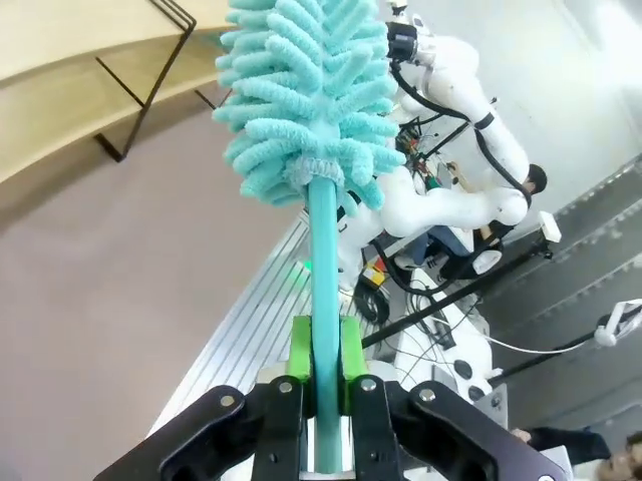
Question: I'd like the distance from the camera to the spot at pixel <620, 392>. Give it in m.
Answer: 1.768

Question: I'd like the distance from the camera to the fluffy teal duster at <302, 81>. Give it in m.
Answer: 0.121

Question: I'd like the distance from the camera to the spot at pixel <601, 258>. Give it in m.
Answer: 2.698

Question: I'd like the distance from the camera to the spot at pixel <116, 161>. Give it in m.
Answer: 0.682

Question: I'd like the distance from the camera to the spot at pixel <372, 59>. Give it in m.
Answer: 0.126

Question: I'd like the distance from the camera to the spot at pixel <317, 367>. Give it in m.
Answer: 0.126

